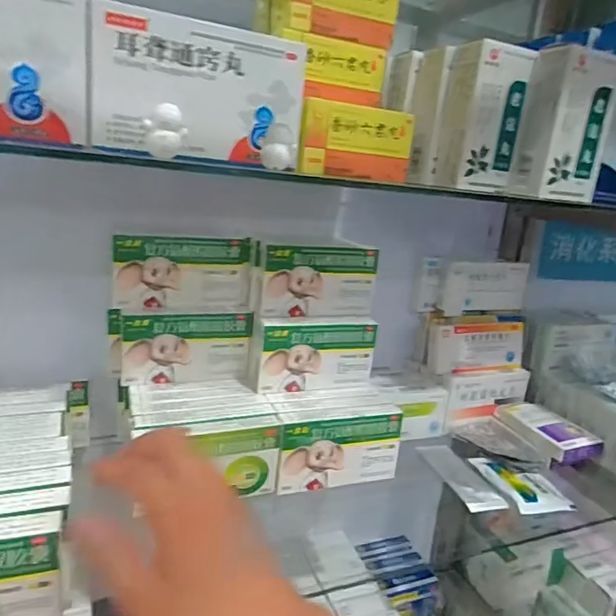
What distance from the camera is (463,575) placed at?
2.665 ft

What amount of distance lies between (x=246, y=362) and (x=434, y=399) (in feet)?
0.766

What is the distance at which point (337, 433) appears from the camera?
0.497 meters

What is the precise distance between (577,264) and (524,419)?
30.1cm

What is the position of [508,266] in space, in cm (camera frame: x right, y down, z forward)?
(26.3, -5.4, 67.0)

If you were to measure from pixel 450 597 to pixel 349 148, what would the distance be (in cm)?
74.5

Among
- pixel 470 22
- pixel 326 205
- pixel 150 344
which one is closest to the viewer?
pixel 150 344

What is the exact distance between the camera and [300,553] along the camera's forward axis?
678 mm

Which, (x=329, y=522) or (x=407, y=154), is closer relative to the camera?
(x=407, y=154)

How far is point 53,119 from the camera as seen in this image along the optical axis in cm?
35.0

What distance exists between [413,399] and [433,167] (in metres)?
0.266

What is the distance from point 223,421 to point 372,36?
1.280ft

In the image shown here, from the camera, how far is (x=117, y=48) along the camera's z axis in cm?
35.7

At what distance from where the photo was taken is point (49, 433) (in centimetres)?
42.2

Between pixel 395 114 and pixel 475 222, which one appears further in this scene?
pixel 475 222

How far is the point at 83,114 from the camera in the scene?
364 millimetres

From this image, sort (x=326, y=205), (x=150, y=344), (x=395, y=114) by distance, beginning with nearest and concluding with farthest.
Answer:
(x=395, y=114) → (x=150, y=344) → (x=326, y=205)

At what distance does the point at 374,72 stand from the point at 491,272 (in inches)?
11.59

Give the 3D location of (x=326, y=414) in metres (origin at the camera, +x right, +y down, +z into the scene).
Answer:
(0.018, 0.104, 0.498)

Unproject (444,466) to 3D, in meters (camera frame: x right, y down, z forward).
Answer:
(0.151, 0.176, 0.567)

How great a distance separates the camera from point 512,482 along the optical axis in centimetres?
54.3

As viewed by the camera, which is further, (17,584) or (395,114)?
(395,114)

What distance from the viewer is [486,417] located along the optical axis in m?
0.653
